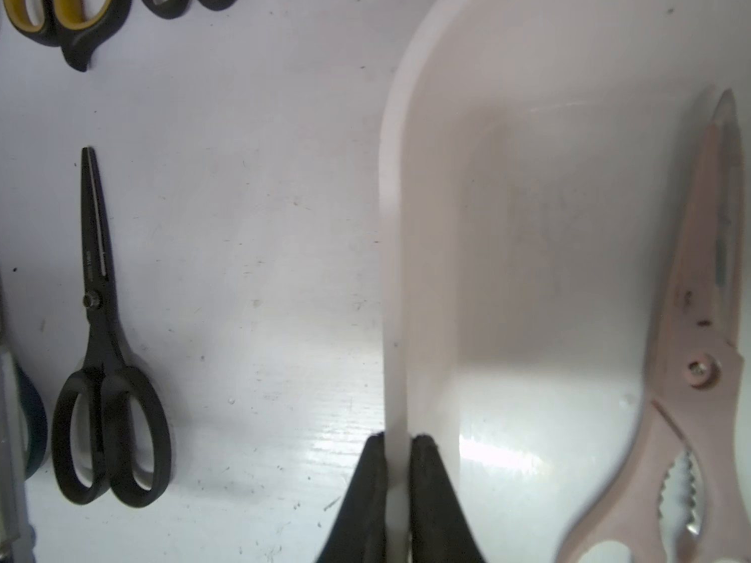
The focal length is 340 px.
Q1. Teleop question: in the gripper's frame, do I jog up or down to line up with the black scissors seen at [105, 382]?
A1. Down.

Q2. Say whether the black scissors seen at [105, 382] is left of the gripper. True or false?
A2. True.

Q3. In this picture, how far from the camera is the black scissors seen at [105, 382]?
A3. 16.8 cm.

